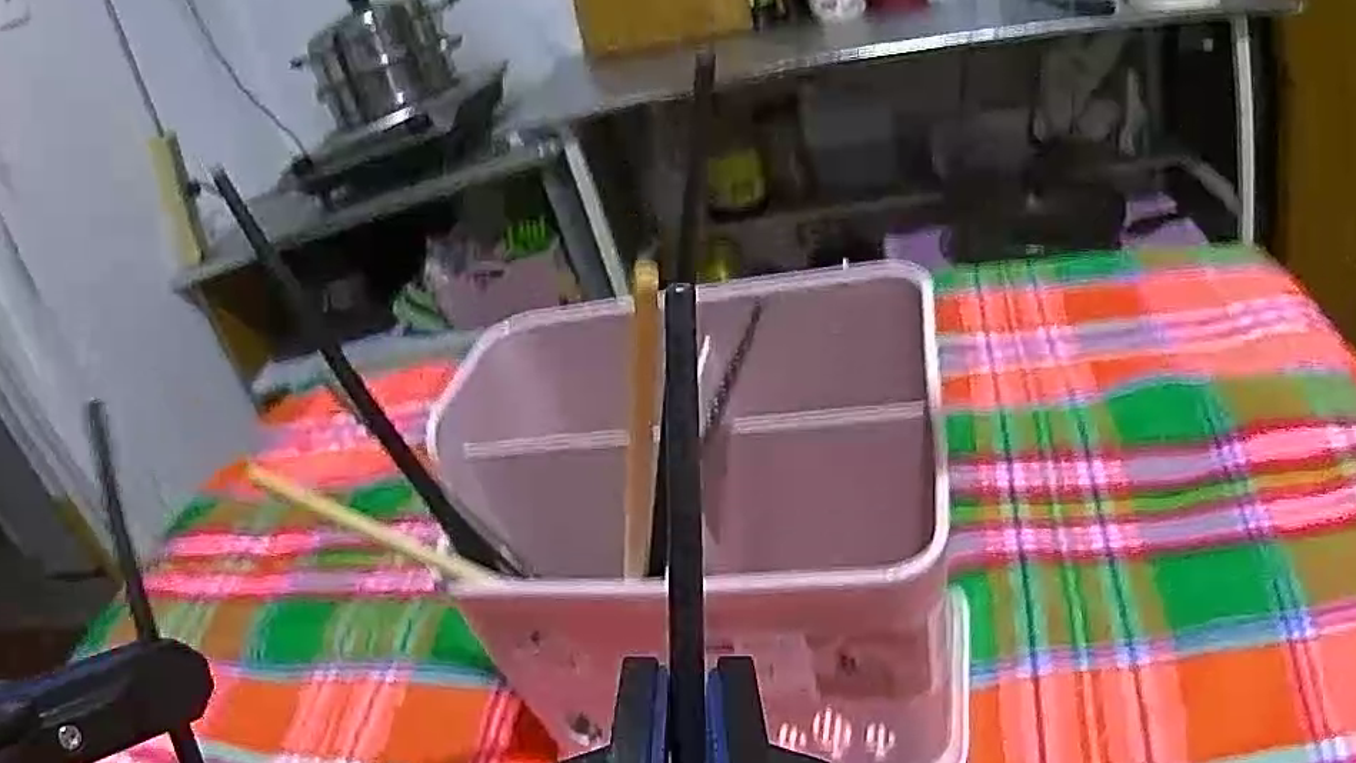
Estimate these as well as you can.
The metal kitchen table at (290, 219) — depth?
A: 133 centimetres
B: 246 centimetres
A
